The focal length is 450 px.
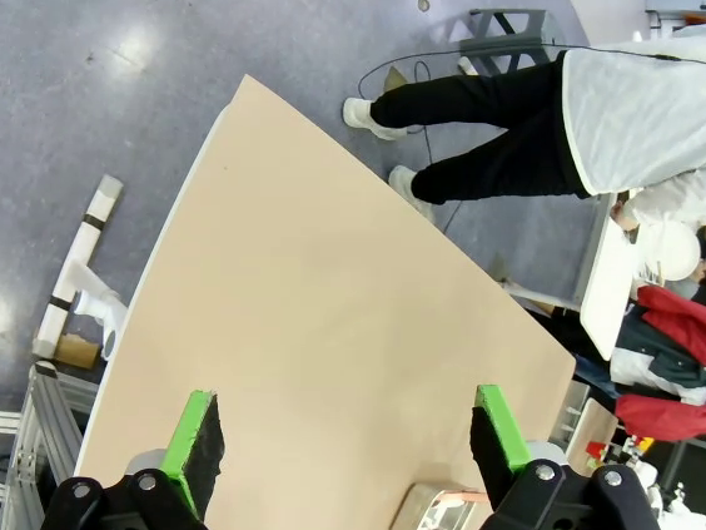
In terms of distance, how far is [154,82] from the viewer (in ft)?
3.534

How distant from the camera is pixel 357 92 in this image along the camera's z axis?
1.580 m

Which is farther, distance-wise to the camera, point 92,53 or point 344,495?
point 92,53

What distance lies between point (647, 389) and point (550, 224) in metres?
1.310

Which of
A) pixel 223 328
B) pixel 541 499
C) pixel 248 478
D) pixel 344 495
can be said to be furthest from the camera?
pixel 344 495

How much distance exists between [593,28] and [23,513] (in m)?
4.639

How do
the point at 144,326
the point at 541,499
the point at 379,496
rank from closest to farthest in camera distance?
1. the point at 541,499
2. the point at 144,326
3. the point at 379,496

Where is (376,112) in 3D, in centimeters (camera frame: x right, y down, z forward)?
(7.9, -50.6, 145.2)

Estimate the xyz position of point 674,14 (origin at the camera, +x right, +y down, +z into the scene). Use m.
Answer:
(4.167, -3.242, 4.168)

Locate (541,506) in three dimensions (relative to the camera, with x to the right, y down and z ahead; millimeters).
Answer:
(44, 55, 88)

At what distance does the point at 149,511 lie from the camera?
8.5 cm

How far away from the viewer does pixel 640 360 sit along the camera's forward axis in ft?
5.561

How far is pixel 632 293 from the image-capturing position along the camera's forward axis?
1.864m

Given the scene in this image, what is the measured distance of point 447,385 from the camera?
2.299 feet

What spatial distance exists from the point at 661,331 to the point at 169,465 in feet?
7.104

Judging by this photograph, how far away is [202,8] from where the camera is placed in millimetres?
1123

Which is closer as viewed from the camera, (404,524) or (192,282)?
(192,282)

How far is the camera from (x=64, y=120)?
3.052 feet

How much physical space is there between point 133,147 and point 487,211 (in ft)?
5.358

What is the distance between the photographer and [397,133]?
1605mm

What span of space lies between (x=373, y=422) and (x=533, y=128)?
33.33 inches

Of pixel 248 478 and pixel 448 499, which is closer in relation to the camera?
pixel 248 478

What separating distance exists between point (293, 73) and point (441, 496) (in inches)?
50.03
